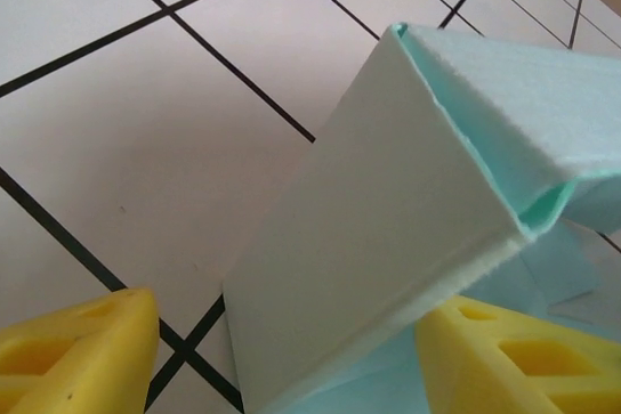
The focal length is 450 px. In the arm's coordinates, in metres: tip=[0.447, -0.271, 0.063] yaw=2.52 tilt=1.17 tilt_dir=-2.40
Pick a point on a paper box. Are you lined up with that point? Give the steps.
Paper box: pixel (408, 202)
Where the gripper would land, going straight down: (210, 363)
Offset right in the image ≈ 0.003 m
Offset up in the image ≈ 0.007 m
Image right, in the arm's axes = (cos(yaw), sin(yaw)) = (cos(2.52), sin(2.52)) = (-0.813, 0.582)
Image up, in the arm's axes = (-sin(yaw), cos(yaw)) = (-0.582, -0.813)
Move = offset right × image right + offset up × image up = 0.003 × (-0.813, 0.582) + 0.007 × (-0.582, -0.813) = (-0.007, -0.004) m
Target = tip + move = (0.447, -0.271) + (-0.007, -0.004) = (0.440, -0.275) m
Distance to move = √((-0.007)² + (-0.004)²) = 0.008 m
Lined up (within 0.02 m)? 0.008 < 0.02, so yes
